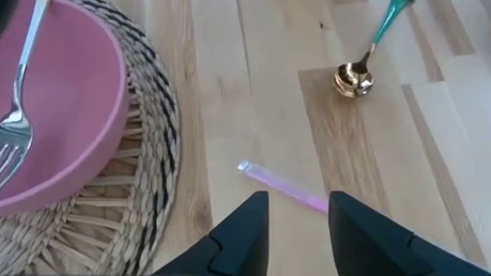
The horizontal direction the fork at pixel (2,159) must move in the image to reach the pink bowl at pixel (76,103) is right.
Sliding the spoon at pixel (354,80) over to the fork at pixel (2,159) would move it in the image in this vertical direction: down.
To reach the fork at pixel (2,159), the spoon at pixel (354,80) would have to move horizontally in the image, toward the left.
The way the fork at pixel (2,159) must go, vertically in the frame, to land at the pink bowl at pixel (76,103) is up.
